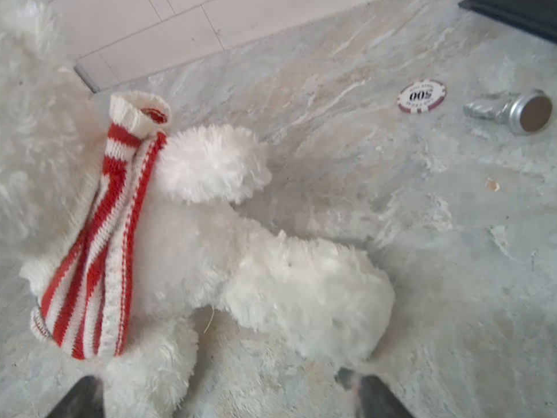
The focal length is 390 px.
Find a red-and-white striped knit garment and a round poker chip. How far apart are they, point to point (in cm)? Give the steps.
Red-and-white striped knit garment: pixel (82, 314), depth ~ 20.6 cm
Round poker chip: pixel (419, 99), depth ~ 35.1 cm
Offset in the image plane ~ 28.7 cm
Depth offset = 35.1 - 20.6 = 14.5 cm
Straight-line distance = sqrt(offset in the image plane**2 + depth offset**2) = sqrt(28.7**2 + 14.5**2) = 32.2 cm
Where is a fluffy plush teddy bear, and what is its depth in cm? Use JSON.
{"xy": [43, 187], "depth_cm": 18.5}
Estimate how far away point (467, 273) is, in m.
0.239
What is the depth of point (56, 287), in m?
0.202
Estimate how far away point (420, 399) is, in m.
0.210
